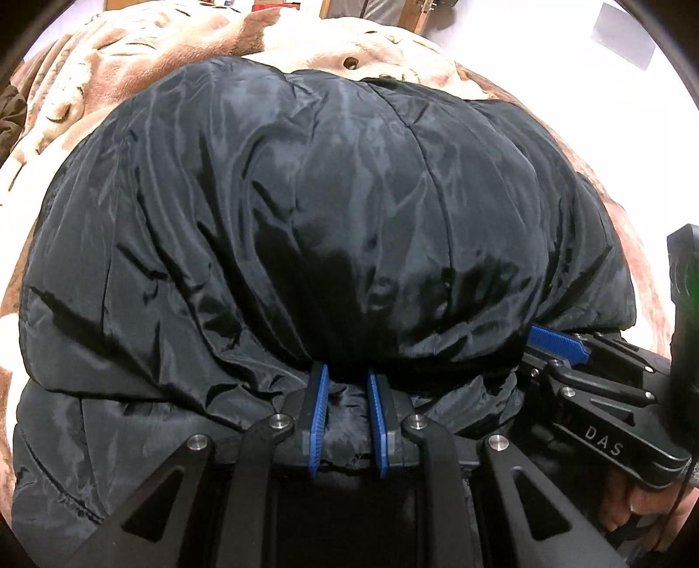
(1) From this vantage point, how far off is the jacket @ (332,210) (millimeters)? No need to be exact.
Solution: 81 millimeters
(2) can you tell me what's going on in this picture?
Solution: a shiny black padded garment is bunched up on a soft cream and brown blanket. a gripper with blue pads is at the bottom middle, and another one marked das comes in from the right with a hand near it.
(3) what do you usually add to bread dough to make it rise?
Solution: yeast
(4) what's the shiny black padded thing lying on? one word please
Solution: blanket
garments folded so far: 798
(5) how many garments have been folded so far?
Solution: 798 garments have been folded so far.
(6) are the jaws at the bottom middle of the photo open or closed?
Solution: mostly closed, with a small gap
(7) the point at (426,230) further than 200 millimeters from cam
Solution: nope
